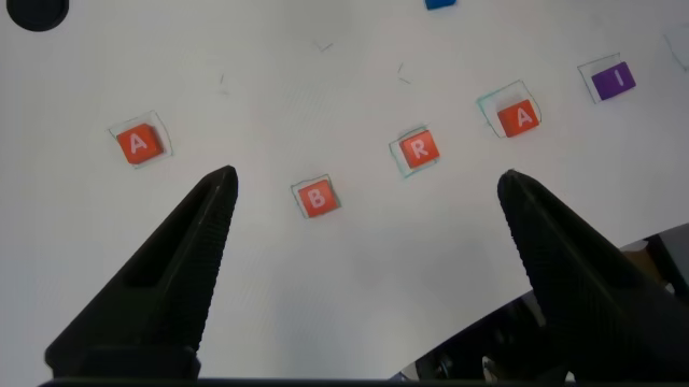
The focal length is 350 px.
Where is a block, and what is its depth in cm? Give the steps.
Pixel: (518, 117)
Endpoints: (503, 125), (533, 111)
Size in pixels = √((533 - 503)² + (125 - 111)²) = 33 px
Physical size ≈ 3.3 cm
Depth = focal length · physical size / size in pixels = 350 · 3.3 / 33 = 35.0 cm
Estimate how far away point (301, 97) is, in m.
0.36
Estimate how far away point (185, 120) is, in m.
0.35
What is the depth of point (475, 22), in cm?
37.1
